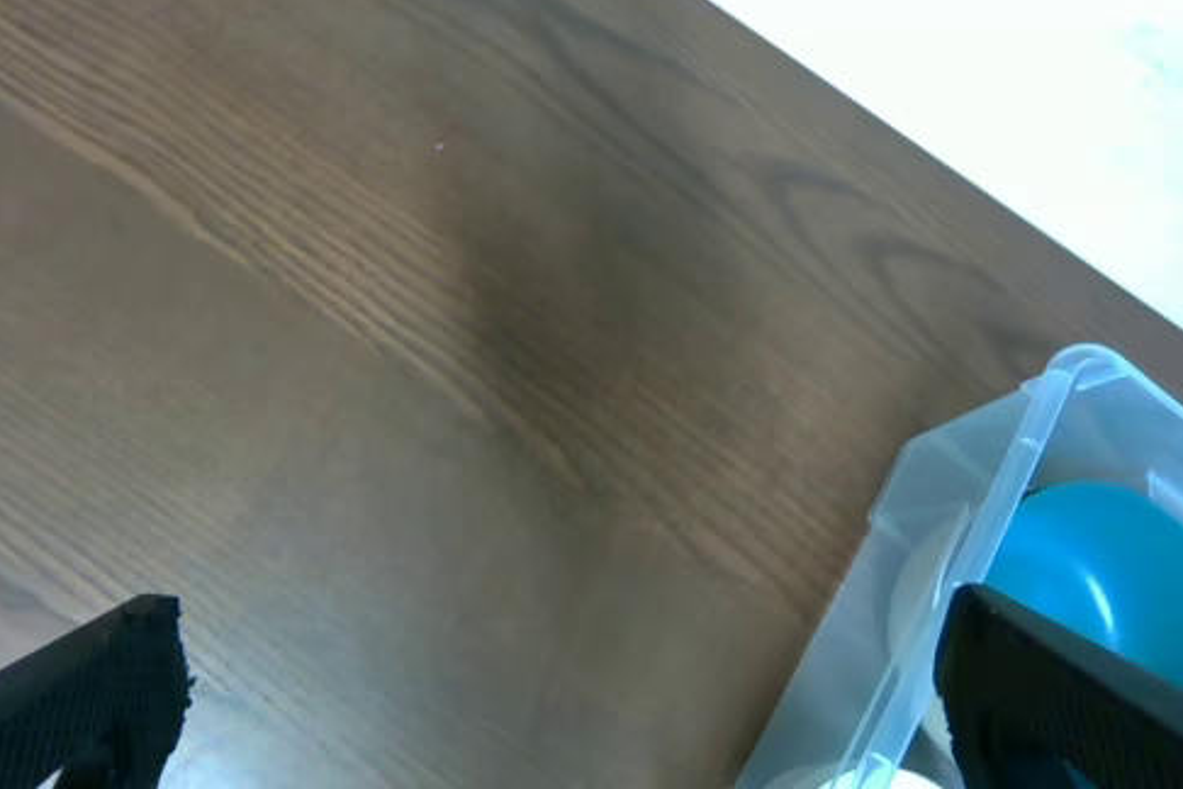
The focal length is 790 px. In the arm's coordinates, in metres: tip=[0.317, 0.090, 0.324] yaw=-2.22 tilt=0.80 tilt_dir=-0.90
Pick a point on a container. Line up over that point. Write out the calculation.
Container: pixel (1089, 424)
Spot straight below the gripper: (377, 608)
Error right in the picture ≈ 0.348 m
Error up in the picture ≈ 0.094 m
Picture right, in the arm's axes = (cos(yaw), sin(yaw)) = (cos(-2.22), sin(-2.22)) = (-0.605, -0.797)
Picture up, in the arm's axes = (-sin(yaw), cos(yaw)) = (0.797, -0.605)
Move = error right × picture right + error up × picture up = 0.348 × (-0.605, -0.797) + 0.094 × (0.797, -0.605) = (-0.136, -0.334) m
Target = tip + move = (0.317, 0.090) + (-0.136, -0.334) = (0.181, -0.244) m
Distance to move = √((-0.136)² + (-0.334)²) = 0.361 m
Already lined up (within 0.02 m)? 0.361 ≥ 0.02, so no
